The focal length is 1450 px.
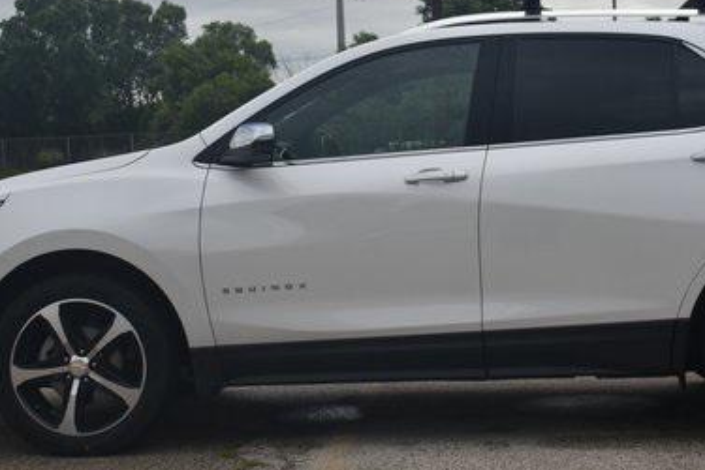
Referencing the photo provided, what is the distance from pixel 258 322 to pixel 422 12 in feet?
216

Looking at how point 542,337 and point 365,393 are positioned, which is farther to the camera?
point 365,393

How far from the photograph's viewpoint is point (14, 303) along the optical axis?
6.28 metres

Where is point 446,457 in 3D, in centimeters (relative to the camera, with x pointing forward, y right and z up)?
(596, 39, -91)

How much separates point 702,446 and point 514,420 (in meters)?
1.04

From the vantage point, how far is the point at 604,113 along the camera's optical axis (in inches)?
241

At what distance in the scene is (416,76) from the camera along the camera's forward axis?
6353mm

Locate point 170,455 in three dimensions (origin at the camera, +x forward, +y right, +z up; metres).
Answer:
(6.25, -0.77, -0.94)

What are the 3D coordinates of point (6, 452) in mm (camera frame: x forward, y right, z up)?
(6529, -1517, -953)

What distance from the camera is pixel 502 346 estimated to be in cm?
599

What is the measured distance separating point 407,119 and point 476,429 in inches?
57.0

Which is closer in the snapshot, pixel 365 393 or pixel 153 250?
pixel 153 250

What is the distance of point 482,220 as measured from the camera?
598 centimetres

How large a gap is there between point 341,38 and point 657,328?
54546 millimetres

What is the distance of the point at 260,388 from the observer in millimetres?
8052

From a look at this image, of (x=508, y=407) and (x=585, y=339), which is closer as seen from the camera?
(x=585, y=339)

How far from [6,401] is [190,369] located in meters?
0.79

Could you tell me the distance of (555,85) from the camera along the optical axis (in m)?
6.21

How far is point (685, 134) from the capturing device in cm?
602

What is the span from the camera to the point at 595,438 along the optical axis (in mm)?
6219

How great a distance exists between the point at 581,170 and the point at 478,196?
44 centimetres
